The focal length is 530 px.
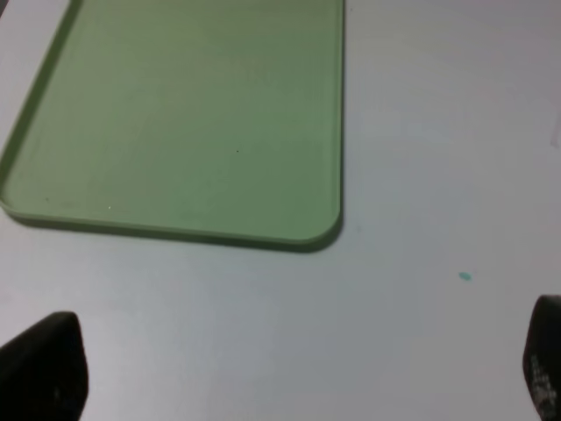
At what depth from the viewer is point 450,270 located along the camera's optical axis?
1.287ft

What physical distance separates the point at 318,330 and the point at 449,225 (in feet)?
0.438

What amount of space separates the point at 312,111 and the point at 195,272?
0.566 feet

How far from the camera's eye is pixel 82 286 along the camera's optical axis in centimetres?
37.3

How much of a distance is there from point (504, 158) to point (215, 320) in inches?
10.73

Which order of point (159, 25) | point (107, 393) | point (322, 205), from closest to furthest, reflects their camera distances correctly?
point (107, 393) < point (322, 205) < point (159, 25)

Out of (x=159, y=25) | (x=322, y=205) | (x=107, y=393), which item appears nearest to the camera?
(x=107, y=393)

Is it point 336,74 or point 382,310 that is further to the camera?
point 336,74

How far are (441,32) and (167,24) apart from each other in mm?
263

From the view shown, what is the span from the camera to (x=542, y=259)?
39.9 centimetres

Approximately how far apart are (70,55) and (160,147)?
0.440 feet

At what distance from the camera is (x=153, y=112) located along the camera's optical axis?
44.9cm

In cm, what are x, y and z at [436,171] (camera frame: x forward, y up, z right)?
(43.8, 3.1, 13.2)

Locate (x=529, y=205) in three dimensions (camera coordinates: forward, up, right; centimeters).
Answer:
(42.3, 0.3, 20.0)

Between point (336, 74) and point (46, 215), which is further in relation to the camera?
point (336, 74)

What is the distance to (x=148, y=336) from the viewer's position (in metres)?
0.356

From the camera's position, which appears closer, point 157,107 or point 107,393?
point 107,393

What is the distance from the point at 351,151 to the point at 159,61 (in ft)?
0.619

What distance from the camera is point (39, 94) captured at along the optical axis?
453 mm

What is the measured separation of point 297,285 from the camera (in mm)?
381

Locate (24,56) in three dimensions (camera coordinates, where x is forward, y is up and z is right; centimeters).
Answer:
(48.0, 13.6, -22.2)

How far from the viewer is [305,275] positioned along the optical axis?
0.386 metres

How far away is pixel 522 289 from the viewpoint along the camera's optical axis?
386 millimetres
